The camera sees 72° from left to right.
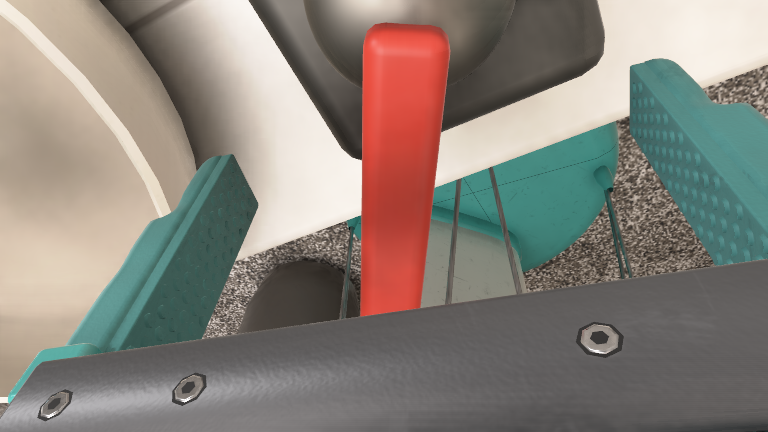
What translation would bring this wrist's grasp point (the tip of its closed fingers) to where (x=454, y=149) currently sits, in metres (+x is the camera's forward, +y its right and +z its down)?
(0.130, 0.026, -0.015)

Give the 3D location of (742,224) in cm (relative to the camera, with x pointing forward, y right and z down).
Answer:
(8.7, 5.9, 0.1)

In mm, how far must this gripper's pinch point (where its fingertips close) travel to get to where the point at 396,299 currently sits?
50

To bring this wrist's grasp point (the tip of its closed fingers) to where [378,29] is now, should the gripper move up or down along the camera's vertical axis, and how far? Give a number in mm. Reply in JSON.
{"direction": "up", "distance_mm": 20}

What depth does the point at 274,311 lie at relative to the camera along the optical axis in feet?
3.901

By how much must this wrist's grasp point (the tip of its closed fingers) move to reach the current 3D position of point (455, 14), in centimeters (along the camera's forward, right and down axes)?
(-3.3, 0.5, -2.4)

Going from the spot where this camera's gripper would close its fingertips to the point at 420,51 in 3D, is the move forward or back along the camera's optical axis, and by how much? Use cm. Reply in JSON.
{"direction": "back", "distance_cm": 3.5}

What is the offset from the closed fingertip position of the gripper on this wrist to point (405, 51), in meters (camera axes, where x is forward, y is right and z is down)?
(-0.035, -0.007, -0.015)

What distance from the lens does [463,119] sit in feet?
0.547

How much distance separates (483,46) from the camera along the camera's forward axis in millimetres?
127

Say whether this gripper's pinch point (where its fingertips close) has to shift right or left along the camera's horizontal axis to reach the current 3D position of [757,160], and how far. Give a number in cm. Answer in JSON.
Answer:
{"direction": "right", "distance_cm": 5.4}

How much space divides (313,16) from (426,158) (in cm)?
4.4

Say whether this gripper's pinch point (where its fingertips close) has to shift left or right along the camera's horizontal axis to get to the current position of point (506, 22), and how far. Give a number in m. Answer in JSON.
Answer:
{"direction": "right", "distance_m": 0.018}

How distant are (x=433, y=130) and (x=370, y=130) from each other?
0.051ft

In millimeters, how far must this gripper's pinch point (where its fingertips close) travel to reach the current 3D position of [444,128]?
22

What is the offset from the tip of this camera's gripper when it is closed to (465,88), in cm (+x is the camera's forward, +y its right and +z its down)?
(0.7, 1.3, -1.7)

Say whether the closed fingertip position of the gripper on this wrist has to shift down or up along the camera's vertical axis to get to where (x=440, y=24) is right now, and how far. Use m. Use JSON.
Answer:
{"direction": "up", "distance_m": 0.022}

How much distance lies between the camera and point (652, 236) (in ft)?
4.165

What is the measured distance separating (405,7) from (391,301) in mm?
89

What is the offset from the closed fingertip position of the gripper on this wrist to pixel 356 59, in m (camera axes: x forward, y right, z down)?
(-0.023, -0.018, -0.017)
